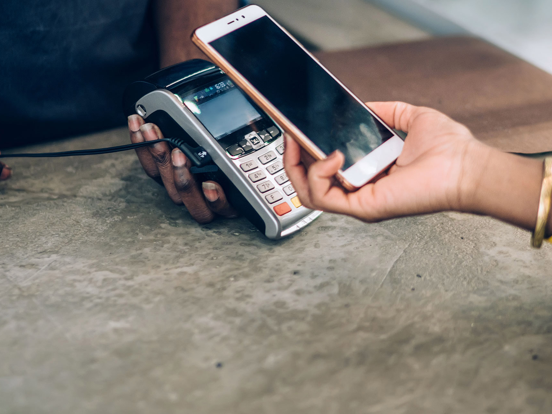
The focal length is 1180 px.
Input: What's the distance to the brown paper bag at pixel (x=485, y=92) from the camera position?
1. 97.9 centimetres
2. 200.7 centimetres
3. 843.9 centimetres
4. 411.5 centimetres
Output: 1
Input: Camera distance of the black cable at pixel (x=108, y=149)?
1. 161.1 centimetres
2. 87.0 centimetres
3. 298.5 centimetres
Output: 2
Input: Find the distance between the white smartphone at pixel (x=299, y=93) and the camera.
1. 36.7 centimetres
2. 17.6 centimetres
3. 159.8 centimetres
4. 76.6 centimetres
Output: 4
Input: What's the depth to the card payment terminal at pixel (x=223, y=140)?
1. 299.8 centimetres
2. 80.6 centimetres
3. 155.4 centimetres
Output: 2
